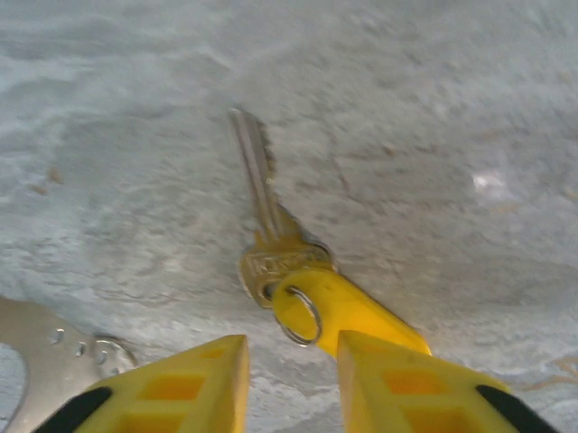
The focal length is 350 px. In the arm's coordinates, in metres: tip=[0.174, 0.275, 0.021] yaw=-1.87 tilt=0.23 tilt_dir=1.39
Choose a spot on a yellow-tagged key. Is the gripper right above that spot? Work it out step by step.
Yellow-tagged key: at (318, 304)
Spot straight below the gripper: (296, 340)
Error right in the picture ~ 0.006 m
Error up in the picture ~ 0.013 m
Picture right, in the arm's axes = (cos(yaw), sin(yaw)) = (cos(-1.87), sin(-1.87)) = (-0.295, -0.956)
Picture up, in the arm's axes = (-sin(yaw), cos(yaw)) = (0.956, -0.295)
Move = error right * picture right + error up * picture up = 0.006 * (-0.295, -0.956) + 0.013 * (0.956, -0.295) = (0.011, -0.010) m
Goal = tip + move = (0.174, 0.275) + (0.011, -0.010) = (0.185, 0.265) m
Distance to move = sqrt(0.011**2 + (-0.010)**2) = 0.015 m
Lined up (within 0.02 m)? 0.015 < 0.02, so yes
